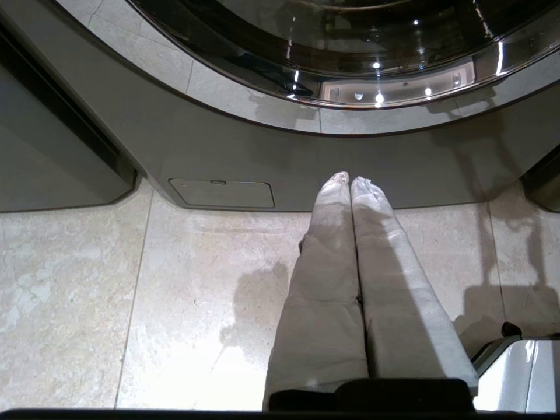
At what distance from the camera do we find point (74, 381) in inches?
25.91

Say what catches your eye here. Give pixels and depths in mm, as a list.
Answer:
- pale tiled floor (58, 291): 713 mm

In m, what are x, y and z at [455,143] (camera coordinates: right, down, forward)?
(0.246, -0.093, 0.508)

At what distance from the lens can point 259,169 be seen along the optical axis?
57.9 centimetres

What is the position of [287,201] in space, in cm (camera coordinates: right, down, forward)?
(1.6, -1.6, 69.4)

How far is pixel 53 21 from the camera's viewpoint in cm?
34.7

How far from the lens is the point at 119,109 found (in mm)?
450

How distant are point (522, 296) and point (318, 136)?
0.505 meters

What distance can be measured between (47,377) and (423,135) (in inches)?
28.01

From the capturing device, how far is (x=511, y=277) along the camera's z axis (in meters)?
0.674

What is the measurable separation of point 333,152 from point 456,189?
0.280 m

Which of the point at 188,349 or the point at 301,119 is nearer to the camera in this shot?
the point at 301,119

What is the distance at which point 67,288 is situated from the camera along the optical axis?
0.714 m

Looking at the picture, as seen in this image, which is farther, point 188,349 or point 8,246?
point 8,246

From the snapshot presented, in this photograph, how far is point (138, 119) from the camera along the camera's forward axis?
471 millimetres

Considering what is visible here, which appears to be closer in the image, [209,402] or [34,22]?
[34,22]

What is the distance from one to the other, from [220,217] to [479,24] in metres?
0.545

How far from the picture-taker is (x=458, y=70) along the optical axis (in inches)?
14.77
